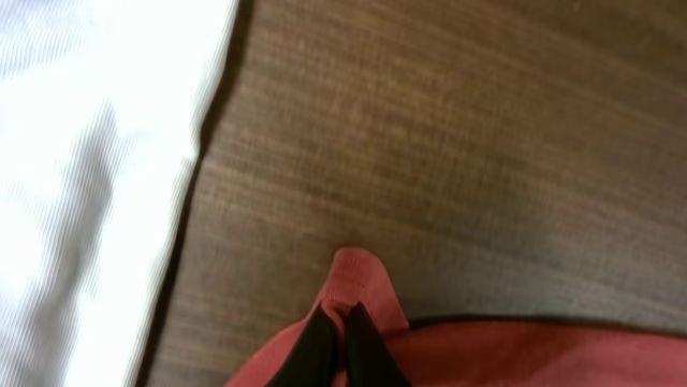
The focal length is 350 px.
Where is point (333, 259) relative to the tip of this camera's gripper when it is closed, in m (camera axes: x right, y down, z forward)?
(-0.002, -0.015, 0.004)

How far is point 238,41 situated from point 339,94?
3.1cm

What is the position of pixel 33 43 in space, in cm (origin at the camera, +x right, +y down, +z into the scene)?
(-7.2, -3.5, 8.1)

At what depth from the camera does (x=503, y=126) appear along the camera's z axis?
10.7 cm

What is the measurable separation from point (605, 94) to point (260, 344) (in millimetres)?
133

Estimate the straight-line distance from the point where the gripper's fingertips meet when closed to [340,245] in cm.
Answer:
2.0

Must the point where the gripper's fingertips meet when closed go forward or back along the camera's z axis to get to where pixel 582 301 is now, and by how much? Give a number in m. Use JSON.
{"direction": "forward", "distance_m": 0.018}

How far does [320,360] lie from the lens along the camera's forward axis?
6.3cm

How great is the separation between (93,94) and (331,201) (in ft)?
0.211

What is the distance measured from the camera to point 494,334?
0.106m

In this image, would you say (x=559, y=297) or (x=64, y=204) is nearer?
(x=64, y=204)

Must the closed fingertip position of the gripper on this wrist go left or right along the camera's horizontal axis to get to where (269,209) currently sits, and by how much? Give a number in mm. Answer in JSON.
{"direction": "left", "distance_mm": 19}

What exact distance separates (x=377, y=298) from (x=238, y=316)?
39mm

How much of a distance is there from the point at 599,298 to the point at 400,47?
0.104m

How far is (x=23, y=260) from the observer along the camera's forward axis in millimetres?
80

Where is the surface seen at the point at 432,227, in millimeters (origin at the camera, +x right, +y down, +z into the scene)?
(26, 10, 104)

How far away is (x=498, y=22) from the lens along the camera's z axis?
0.107m

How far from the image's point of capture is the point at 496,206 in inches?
4.23

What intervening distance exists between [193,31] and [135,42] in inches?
0.55

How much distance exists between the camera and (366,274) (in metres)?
0.100

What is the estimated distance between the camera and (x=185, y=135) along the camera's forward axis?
0.089 m

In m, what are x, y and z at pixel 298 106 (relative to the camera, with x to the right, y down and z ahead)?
(-0.012, -0.024, 0.097)

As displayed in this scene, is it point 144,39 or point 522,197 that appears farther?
point 522,197

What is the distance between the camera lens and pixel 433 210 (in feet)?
0.341

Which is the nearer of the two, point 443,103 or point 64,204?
point 64,204
